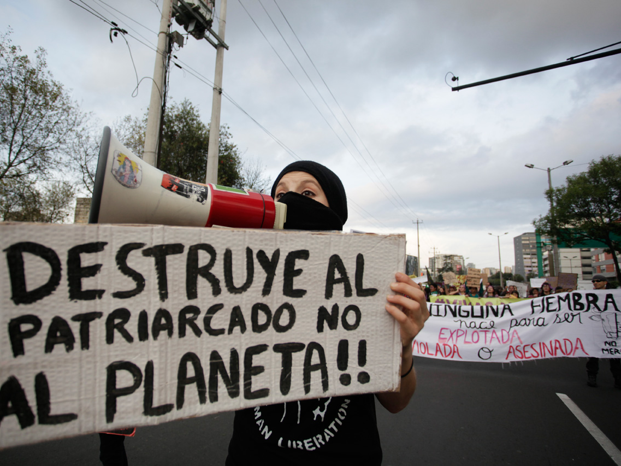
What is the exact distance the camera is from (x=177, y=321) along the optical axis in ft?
2.63

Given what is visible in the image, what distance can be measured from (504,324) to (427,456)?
3352 millimetres

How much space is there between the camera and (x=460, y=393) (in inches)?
190

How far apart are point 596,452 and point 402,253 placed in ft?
12.6

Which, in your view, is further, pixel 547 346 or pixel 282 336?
pixel 547 346

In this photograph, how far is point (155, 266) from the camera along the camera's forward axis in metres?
0.78

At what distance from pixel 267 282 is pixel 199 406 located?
0.34 meters

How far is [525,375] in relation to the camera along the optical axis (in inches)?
230

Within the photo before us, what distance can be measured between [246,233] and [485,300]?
791cm

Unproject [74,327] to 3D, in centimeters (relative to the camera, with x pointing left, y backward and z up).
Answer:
(52, -72, -21)

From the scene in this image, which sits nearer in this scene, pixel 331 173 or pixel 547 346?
pixel 331 173

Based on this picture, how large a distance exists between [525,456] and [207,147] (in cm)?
1416

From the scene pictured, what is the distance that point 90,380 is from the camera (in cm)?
73

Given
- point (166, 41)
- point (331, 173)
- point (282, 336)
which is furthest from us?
point (166, 41)

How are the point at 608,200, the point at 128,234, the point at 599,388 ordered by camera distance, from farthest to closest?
the point at 608,200 → the point at 599,388 → the point at 128,234

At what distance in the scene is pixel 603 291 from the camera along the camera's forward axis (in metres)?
5.32

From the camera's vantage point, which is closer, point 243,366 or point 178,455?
point 243,366

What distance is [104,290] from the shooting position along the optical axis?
739 mm

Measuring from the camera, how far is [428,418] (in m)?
3.95

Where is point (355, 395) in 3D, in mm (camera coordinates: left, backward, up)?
(-155, -1169, -563)

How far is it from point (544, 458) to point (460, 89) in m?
5.63

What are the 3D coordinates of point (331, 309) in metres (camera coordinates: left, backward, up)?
(-0.06, -0.95, -0.22)

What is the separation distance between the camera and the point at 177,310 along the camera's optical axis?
0.80 m
